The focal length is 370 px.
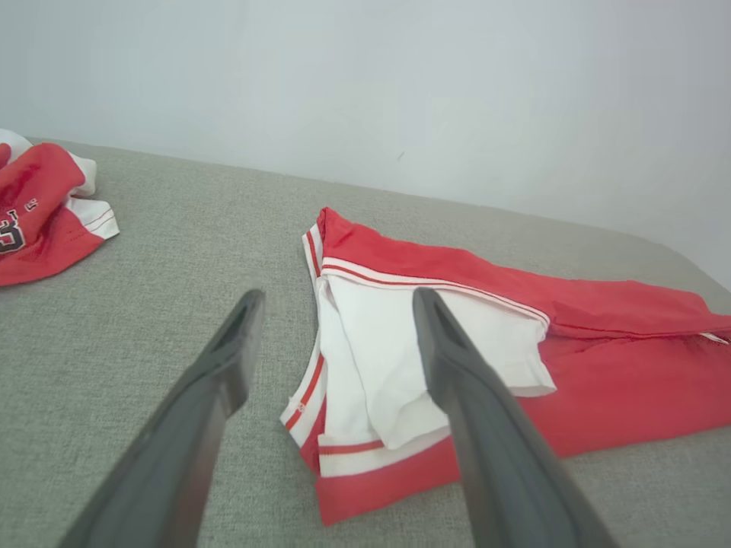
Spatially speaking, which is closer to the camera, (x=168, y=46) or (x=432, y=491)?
(x=432, y=491)

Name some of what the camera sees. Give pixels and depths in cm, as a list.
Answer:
- garment (570, 365): 25.2 cm

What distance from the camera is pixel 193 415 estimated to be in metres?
0.062

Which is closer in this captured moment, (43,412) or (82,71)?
(43,412)

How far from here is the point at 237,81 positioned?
1.627 feet

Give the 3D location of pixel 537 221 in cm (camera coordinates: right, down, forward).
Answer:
(22.5, -6.8, 50.3)

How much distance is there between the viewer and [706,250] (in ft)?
2.853

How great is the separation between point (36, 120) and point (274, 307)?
1.691 feet

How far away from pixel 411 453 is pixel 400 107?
1.675 feet

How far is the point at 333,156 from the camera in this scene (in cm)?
58.3

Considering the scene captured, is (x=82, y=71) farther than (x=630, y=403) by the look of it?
Yes

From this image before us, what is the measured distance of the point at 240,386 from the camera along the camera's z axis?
0.080m

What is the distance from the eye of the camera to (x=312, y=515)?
0.523 ft

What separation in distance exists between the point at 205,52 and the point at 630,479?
23.88 inches

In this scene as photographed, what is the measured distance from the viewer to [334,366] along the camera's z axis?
0.197 meters

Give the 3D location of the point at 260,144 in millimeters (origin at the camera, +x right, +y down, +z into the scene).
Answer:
(-158, -194, 550)

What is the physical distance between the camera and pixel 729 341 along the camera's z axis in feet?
1.133

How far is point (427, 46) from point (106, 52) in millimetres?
423
